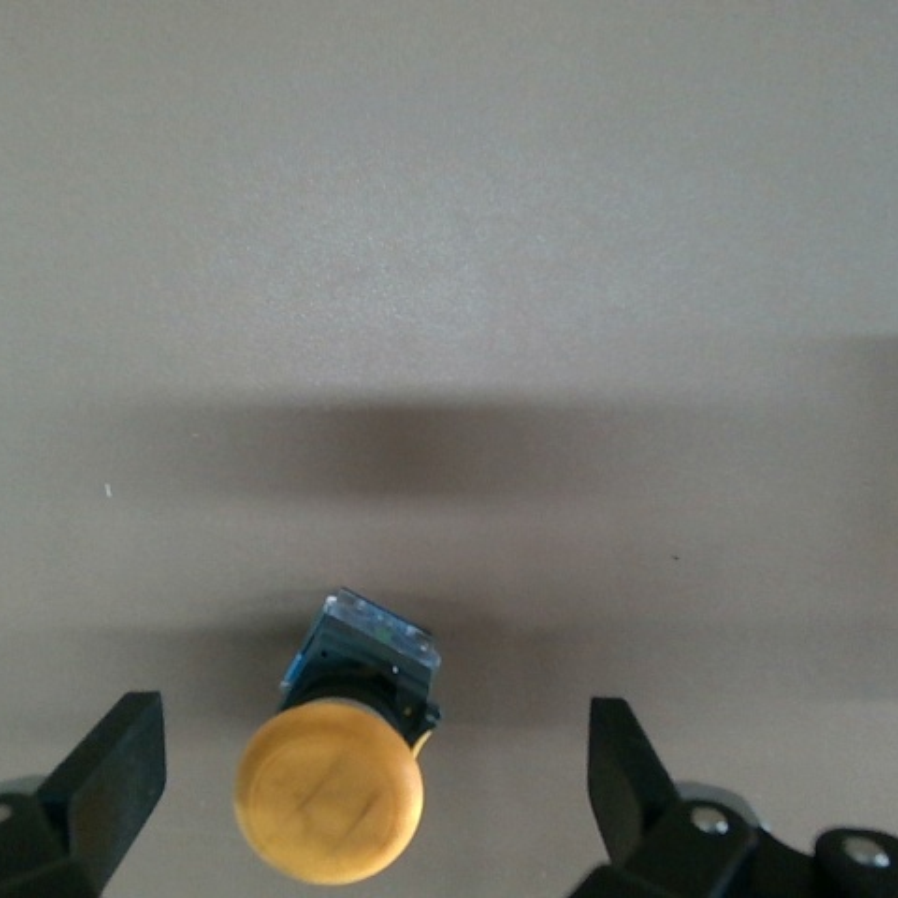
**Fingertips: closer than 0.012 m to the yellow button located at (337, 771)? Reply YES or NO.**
NO.

